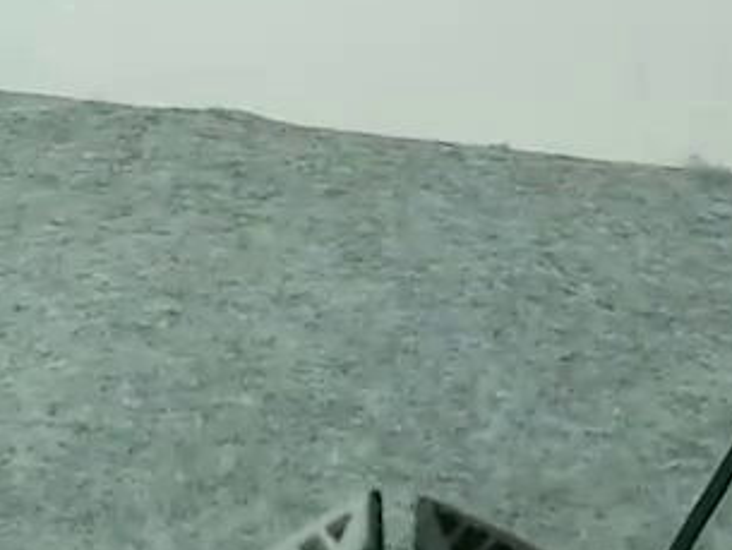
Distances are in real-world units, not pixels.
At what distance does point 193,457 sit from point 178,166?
0.159 m

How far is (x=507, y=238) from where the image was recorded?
1.254ft

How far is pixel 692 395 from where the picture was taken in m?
0.311

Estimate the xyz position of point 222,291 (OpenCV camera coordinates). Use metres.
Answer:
(-0.044, 0.005, 0.344)

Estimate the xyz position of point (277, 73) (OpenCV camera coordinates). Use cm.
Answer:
(-3.4, -8.0, 44.1)

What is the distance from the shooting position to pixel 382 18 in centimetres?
42.5

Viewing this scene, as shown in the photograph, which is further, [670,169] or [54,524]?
[670,169]

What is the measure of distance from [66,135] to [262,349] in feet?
0.503

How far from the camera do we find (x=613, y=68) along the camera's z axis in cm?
42.4

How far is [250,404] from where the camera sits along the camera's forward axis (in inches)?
11.71

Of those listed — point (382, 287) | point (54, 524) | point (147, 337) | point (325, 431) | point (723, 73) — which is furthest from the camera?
point (723, 73)

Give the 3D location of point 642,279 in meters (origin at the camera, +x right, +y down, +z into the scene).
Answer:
(0.094, 0.001, 0.364)

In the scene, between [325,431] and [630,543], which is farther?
[325,431]

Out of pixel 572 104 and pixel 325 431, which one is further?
pixel 572 104

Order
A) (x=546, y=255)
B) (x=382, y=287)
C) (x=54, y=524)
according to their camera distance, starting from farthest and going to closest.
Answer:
(x=546, y=255)
(x=382, y=287)
(x=54, y=524)

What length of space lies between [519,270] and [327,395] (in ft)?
0.312

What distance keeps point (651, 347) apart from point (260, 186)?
0.156m

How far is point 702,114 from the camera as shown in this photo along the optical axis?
42.8cm

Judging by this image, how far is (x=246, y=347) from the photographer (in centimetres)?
31.9

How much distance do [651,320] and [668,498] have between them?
83mm

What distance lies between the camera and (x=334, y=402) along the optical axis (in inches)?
11.81

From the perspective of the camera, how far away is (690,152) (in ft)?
1.434

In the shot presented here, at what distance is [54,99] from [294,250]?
5.68 inches
